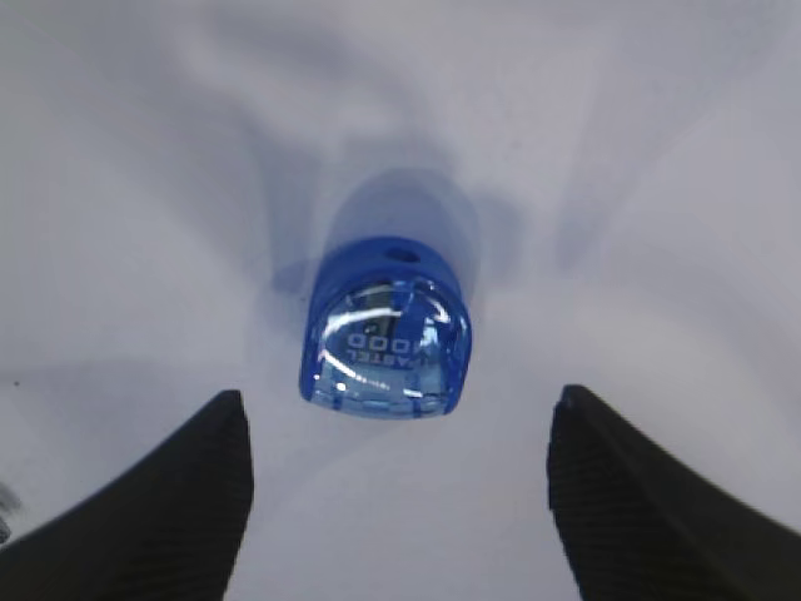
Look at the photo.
How should I move — left/right, up/down — so the gripper aims at the blue pencil sharpener at <388, 343>?
Left by 0.1 inches, up by 0.3 inches
How far off is the blue pencil sharpener at <388, 343> from whoever took this picture?
5.1 inches
